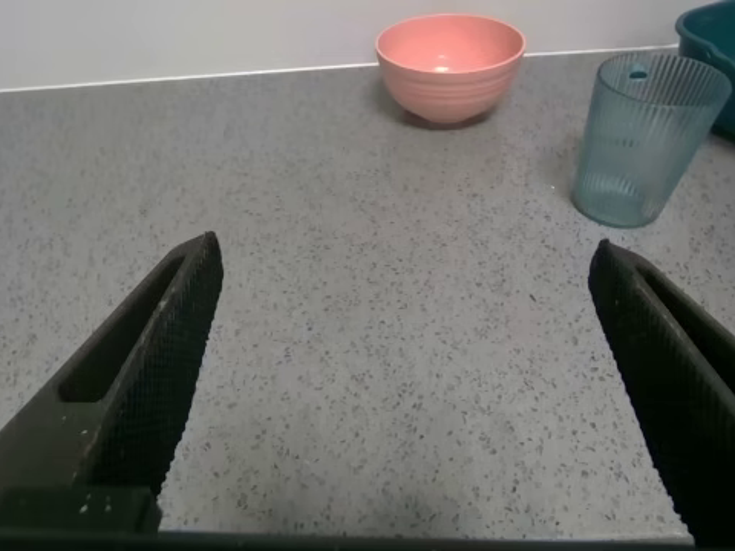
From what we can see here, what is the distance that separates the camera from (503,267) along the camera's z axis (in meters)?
0.373

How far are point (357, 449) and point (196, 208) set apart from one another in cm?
27.0

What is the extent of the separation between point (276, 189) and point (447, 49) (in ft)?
0.850

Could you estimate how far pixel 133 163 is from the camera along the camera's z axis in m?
0.498

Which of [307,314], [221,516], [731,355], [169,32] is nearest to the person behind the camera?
[731,355]

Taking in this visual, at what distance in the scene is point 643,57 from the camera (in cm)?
37.4

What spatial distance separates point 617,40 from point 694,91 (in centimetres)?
31.7

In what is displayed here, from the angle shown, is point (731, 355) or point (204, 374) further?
point (204, 374)

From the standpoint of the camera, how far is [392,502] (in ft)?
0.844

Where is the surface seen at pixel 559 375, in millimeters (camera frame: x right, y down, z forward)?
(118, 62, 306)

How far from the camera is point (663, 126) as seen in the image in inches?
12.72

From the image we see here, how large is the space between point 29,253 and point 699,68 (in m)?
0.541

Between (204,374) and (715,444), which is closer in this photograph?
(715,444)

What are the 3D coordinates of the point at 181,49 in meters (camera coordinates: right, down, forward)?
(-0.233, -0.283, 0.612)

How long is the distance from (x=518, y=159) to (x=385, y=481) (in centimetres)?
32.9

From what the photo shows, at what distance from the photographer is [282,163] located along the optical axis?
0.485 metres

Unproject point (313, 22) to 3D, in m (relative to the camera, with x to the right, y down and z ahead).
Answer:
(-0.066, -0.308, 0.596)

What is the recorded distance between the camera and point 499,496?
258 millimetres

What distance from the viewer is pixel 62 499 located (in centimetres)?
6.0

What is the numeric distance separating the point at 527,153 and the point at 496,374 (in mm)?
255

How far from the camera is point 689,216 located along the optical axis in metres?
0.403

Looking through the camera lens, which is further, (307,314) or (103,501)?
(307,314)

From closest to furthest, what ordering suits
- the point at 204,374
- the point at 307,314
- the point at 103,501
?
the point at 103,501, the point at 204,374, the point at 307,314
